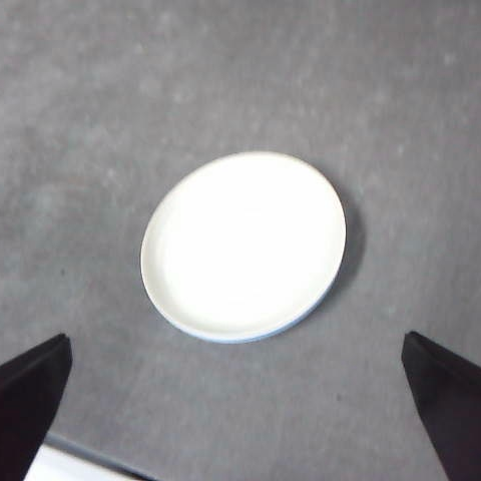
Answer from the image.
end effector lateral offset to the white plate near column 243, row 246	right by 6 mm
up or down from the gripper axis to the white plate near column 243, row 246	down
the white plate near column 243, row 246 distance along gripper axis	322 mm
